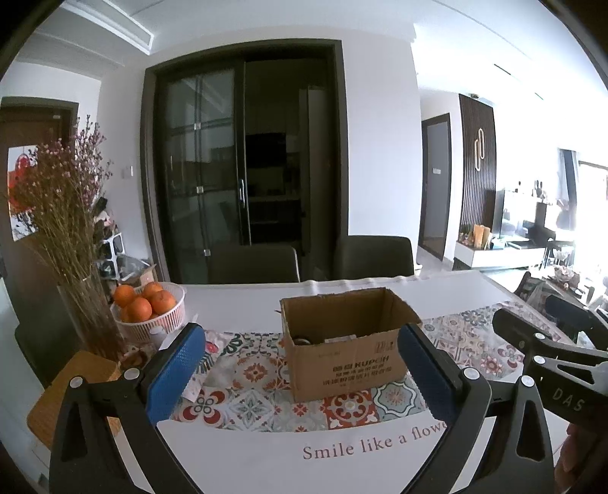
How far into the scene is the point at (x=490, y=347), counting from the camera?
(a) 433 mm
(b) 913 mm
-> a
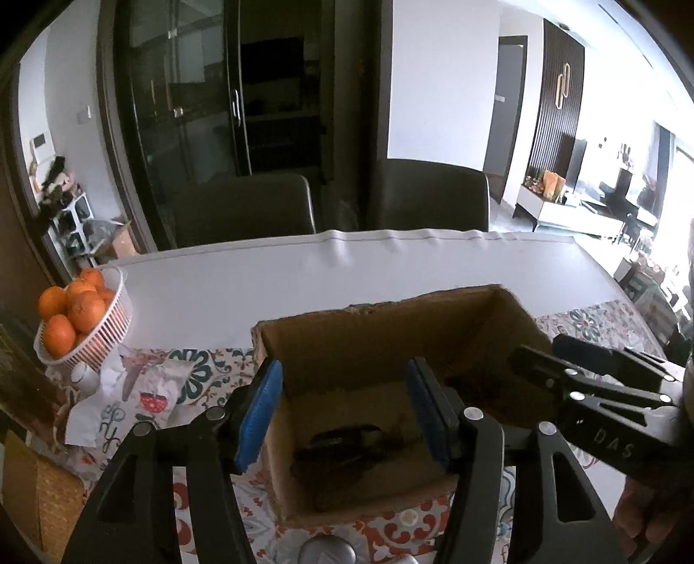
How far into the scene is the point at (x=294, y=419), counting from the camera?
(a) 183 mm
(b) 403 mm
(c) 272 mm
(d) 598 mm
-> c
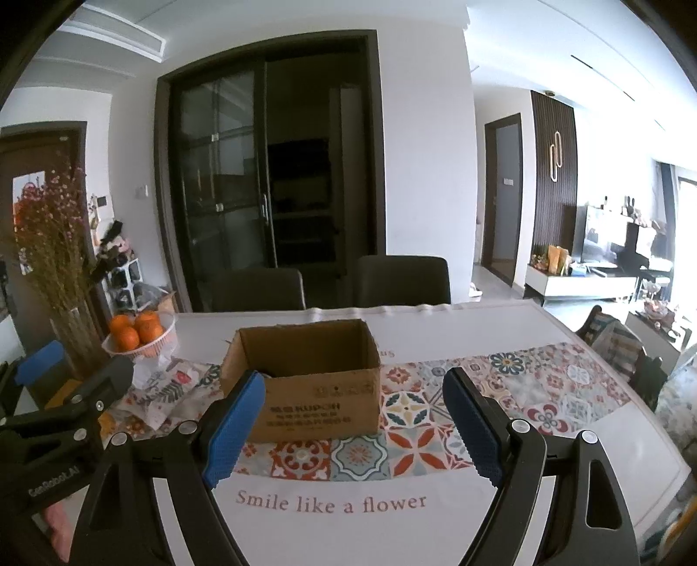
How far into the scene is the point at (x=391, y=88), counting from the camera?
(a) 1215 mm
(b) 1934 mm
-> a
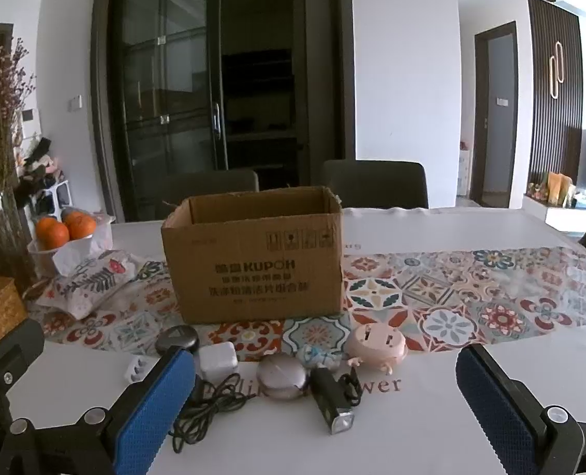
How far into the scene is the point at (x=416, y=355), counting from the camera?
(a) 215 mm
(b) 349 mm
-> b
